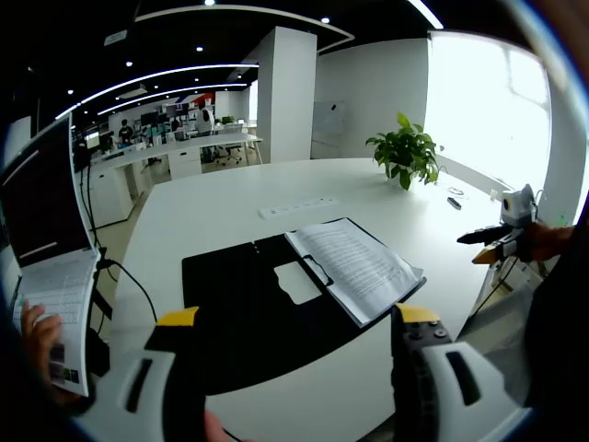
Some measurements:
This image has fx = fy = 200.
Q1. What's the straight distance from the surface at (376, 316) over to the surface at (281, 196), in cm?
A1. 54.3

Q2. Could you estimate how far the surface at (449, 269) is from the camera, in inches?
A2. 15.5

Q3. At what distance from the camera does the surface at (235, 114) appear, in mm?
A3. 6140

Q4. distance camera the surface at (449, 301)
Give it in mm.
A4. 306

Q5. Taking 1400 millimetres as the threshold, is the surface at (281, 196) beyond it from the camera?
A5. no

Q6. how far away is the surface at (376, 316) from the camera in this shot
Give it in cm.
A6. 29.6

